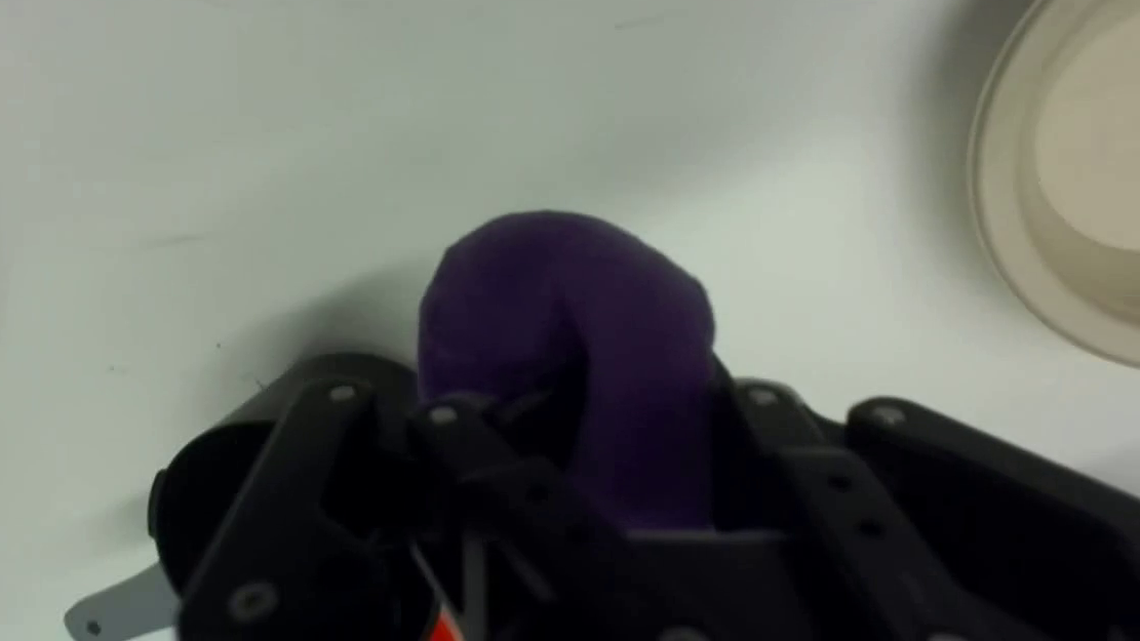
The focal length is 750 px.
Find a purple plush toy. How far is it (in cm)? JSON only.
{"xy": [558, 298], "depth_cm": 15.0}
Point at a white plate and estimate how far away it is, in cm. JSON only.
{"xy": [1055, 131], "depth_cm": 27.1}
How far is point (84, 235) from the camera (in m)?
0.351
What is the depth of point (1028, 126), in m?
0.268
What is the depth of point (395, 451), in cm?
12.4
